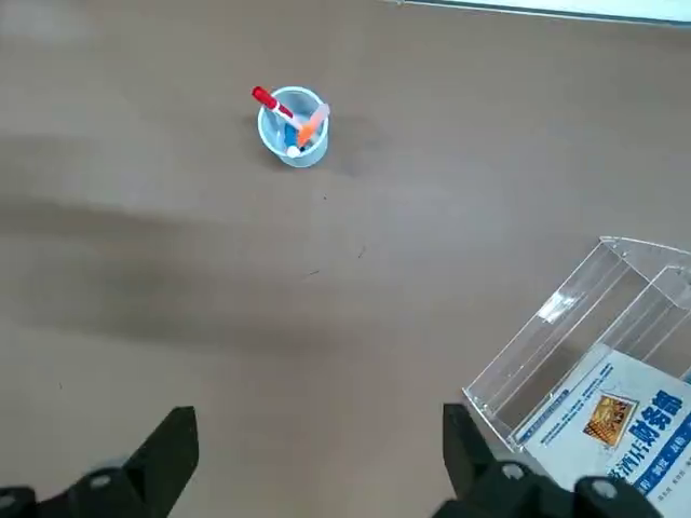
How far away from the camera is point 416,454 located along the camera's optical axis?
2.129 feet

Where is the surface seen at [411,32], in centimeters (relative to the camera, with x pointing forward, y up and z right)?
(61.4, 33.7, 9.6)

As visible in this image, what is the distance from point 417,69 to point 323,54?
142 millimetres

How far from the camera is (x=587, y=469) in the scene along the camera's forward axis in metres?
0.453

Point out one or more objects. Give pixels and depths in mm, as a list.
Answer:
- rack [618, 282]: 622 mm

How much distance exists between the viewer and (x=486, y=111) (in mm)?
617

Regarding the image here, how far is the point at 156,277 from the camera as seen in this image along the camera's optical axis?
2.126 ft

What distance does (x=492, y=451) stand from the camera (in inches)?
4.24

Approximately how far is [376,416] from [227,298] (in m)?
0.294

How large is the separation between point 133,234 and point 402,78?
47.5cm

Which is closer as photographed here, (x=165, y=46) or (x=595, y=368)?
(x=595, y=368)

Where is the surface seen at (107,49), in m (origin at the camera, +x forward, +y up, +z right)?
(0.631, 0.323, -0.365)

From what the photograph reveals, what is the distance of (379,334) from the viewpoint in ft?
2.101

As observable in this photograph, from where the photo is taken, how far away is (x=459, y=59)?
614 mm

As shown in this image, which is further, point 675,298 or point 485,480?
point 675,298

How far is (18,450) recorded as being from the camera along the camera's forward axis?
2.197 ft

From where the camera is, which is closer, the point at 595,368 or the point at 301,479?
the point at 595,368

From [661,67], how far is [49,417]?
1.078 m
